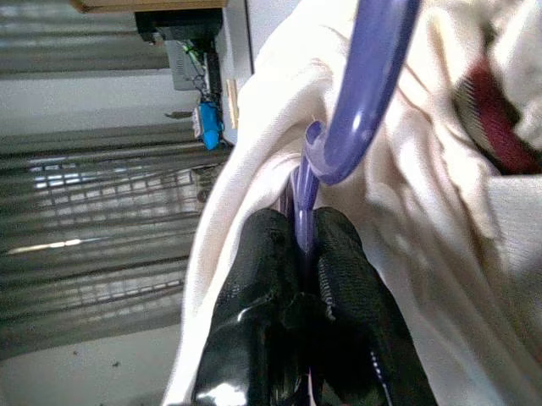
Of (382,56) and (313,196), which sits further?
(313,196)

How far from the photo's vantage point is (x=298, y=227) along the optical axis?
0.080m

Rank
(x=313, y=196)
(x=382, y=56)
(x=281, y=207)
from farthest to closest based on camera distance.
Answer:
(x=281, y=207) > (x=313, y=196) > (x=382, y=56)

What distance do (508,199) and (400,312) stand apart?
3.8 centimetres

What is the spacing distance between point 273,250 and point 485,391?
6.0cm

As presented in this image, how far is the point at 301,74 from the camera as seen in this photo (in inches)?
4.18

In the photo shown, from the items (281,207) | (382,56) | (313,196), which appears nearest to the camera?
(382,56)

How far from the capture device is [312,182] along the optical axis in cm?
7.8

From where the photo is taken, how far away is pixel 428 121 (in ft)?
0.302

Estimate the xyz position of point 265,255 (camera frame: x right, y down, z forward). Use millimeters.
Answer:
(-1, 11, 68)

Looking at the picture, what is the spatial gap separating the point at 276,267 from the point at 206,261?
2.03 inches

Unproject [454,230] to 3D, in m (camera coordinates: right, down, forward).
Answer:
(0.046, 0.008, 0.085)

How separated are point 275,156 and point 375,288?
55mm

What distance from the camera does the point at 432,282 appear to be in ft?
0.287

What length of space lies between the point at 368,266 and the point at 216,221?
2.12 inches

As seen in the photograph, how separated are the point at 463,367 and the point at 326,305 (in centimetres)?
4.5

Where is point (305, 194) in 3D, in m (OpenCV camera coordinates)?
(0.008, -0.001, 0.080)

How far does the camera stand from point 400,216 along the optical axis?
0.093 m

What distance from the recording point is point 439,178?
0.088 m

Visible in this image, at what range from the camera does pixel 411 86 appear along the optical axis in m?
0.094

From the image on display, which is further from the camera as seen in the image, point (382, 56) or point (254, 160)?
point (254, 160)

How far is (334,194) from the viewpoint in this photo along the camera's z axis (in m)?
0.103
